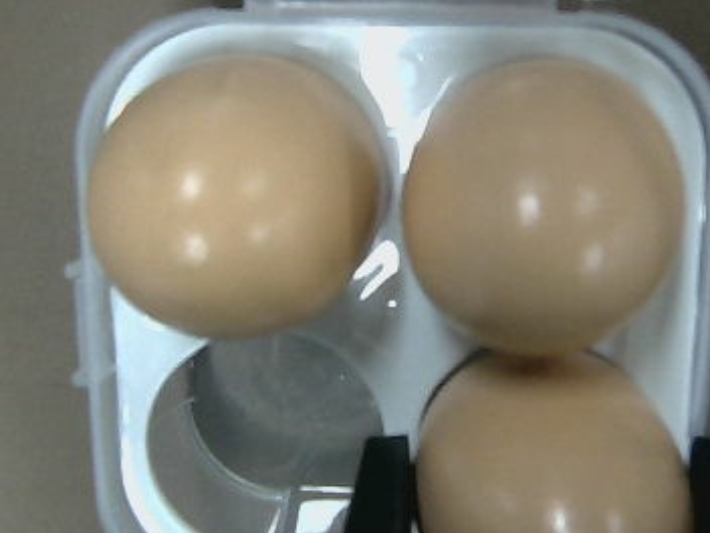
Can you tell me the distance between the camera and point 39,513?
209mm

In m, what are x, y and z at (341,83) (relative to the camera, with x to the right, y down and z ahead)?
(-0.002, -0.029, 0.146)

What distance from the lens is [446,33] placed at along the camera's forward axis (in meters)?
0.144

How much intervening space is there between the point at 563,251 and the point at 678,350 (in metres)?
0.046

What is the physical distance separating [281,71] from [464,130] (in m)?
0.029

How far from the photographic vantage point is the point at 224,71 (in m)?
0.135

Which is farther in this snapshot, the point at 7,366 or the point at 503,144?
the point at 7,366

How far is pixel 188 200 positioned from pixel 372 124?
0.113 ft

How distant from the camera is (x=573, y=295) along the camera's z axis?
0.123 metres

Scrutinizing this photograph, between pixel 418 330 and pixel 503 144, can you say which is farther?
pixel 418 330

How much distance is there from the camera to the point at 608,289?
4.85 inches

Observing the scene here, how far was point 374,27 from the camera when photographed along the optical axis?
0.478 ft

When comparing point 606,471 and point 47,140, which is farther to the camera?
point 47,140

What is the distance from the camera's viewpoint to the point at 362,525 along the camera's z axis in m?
0.127

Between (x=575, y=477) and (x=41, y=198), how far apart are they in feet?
0.393

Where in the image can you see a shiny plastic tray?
[696, 142]

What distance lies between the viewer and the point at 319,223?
0.130 m

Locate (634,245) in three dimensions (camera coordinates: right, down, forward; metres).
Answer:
(0.037, -0.003, 0.122)
